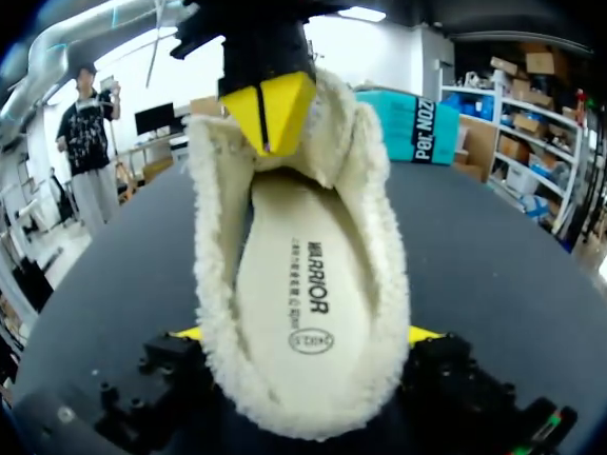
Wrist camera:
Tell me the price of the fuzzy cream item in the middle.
Can't tell from the photo
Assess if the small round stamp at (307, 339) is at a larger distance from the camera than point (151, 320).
nope
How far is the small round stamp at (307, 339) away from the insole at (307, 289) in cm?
3 centimeters
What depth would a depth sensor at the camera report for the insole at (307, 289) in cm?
10 centimeters
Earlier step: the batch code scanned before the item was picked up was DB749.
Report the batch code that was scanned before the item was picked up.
The scanned batch code was DB749.
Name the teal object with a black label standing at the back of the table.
A box
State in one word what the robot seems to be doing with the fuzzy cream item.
Holding
